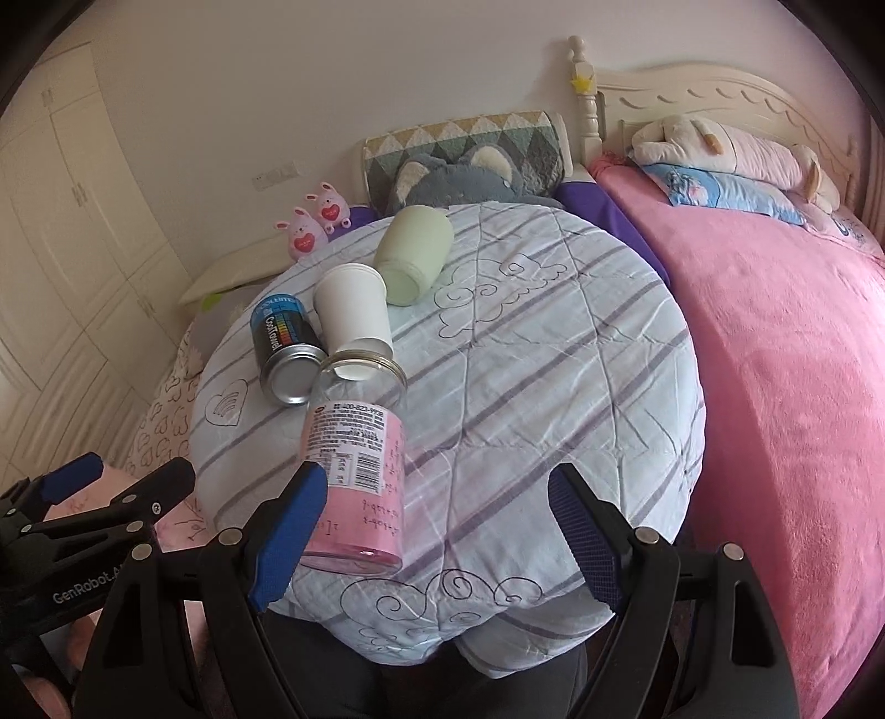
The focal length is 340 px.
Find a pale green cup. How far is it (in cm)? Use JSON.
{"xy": [415, 252], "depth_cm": 31.5}
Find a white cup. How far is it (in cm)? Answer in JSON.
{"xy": [354, 315], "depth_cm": 26.9}
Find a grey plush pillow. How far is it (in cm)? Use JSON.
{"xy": [454, 177], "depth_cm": 85.2}
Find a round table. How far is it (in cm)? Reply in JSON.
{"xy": [553, 387], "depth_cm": 23.4}
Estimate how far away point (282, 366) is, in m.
0.25
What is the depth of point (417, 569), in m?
0.18
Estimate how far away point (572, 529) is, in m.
0.09
